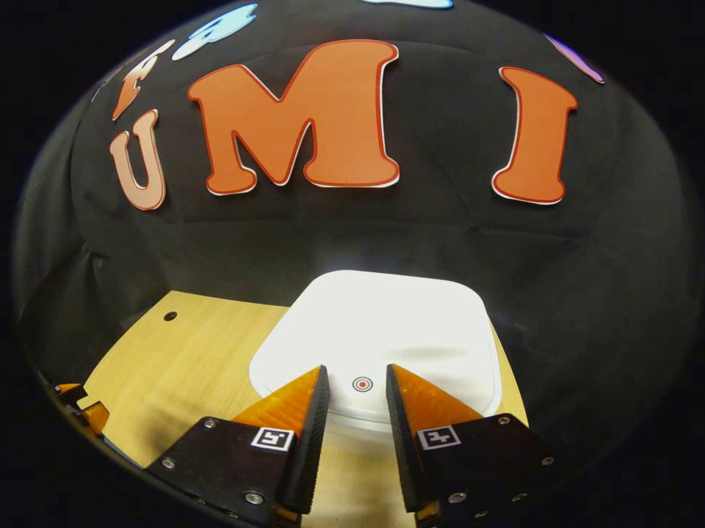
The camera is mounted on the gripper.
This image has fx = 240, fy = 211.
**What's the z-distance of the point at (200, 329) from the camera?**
Roughly 20.8 in

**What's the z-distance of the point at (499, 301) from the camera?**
Roughly 18.7 in

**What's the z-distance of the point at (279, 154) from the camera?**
Roughly 12.3 in

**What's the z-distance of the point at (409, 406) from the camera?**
Roughly 3.6 in

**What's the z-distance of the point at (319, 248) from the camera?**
Roughly 17.5 in

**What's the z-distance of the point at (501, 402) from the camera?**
Roughly 11.8 in

